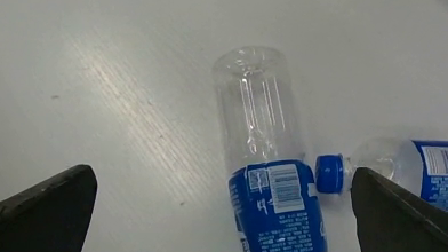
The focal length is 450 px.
Tell me whether the white-capped bottle near (274,214) is left or right of the end effector. Tell me briefly.
The white-capped bottle near (274,214)? right.
In the approach direction, what's the distance between the fingertips and the white-capped bottle near (274,214) (millimeters)? Tell me briefly.
Roughly 66 millimeters.
